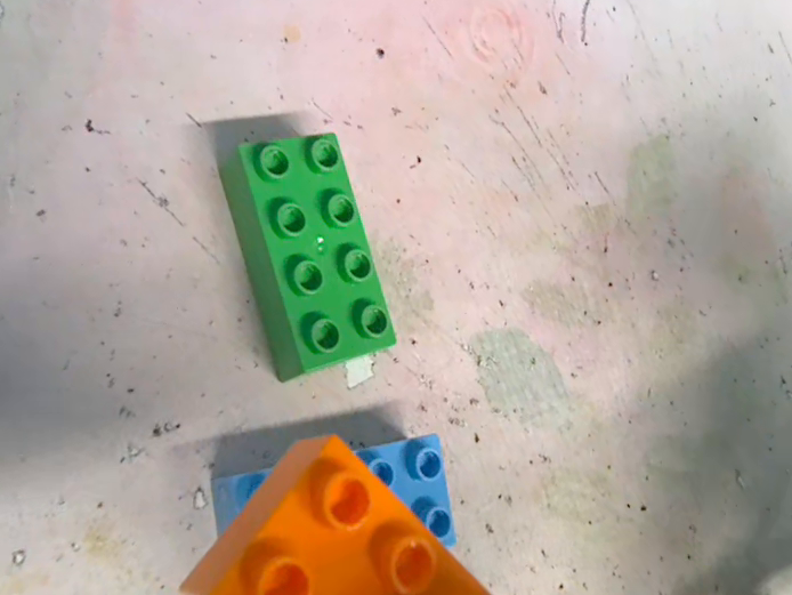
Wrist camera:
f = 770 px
1. Is the orange brick at pixel (331,576) farther from or closer to the camera than the lego at pixel (292,204)? State which.
Closer
2. vertically in the picture, does the orange brick at pixel (331,576) go down or up to reach the lego at pixel (292,204)?
Up
3. Is the width of the lego at pixel (292,204) small enough for fingers that open to 0.6 inches? (yes/no)
No
